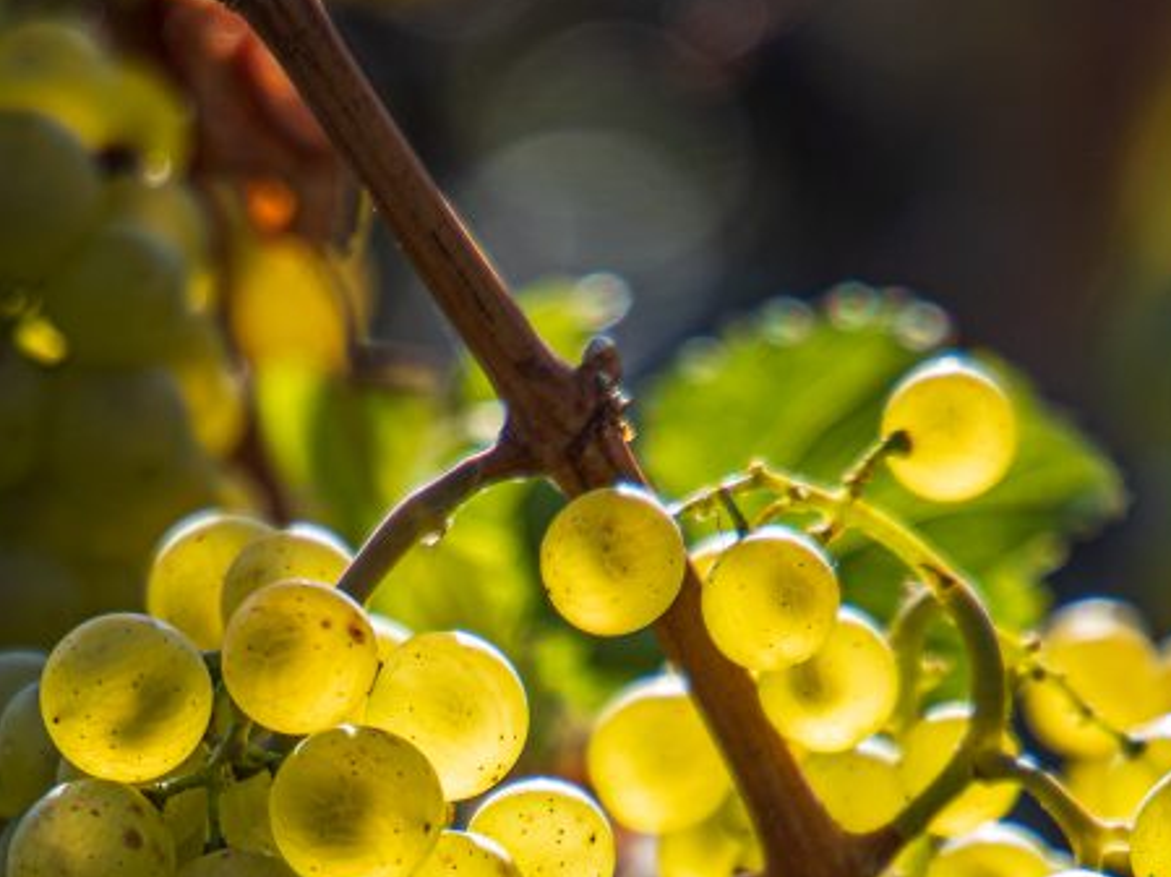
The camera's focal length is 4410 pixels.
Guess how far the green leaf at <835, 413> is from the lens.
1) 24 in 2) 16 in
2
